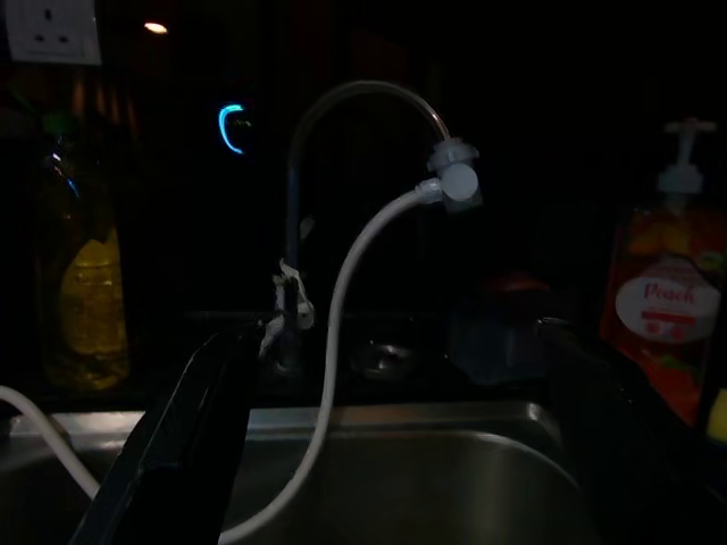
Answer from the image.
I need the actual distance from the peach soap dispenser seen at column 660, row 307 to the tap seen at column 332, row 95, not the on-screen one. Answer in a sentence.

They're about 33.9 cm apart.

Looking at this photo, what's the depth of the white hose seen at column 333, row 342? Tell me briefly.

43.6 cm from the camera.

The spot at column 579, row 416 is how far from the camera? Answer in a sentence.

The camera is 8.6 cm from the spot at column 579, row 416.

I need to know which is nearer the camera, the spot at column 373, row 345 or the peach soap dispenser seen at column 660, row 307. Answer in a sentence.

The peach soap dispenser seen at column 660, row 307 sits closer.

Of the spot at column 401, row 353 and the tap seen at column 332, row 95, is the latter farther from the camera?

no

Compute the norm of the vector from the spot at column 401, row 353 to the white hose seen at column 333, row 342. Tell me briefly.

Estimated: 11.3 cm.

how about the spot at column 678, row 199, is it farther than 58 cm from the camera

no

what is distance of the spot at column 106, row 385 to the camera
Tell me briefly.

44.9 cm from the camera.

